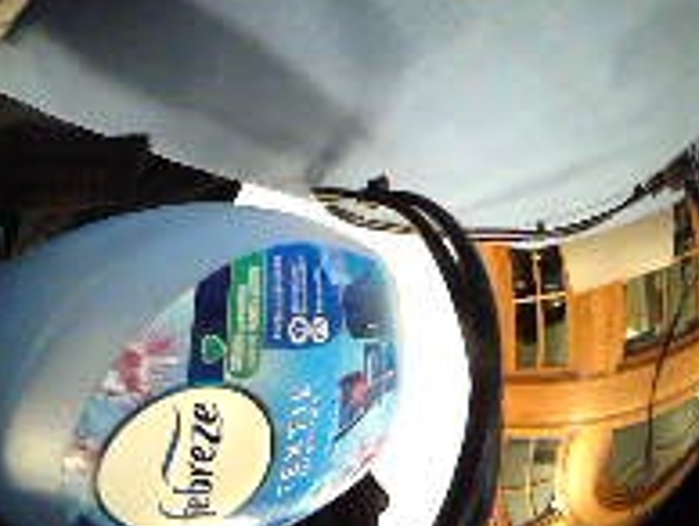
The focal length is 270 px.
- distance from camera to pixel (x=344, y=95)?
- 8.2 cm
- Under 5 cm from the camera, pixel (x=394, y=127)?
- no
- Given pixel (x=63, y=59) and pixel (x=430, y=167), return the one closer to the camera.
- pixel (x=63, y=59)
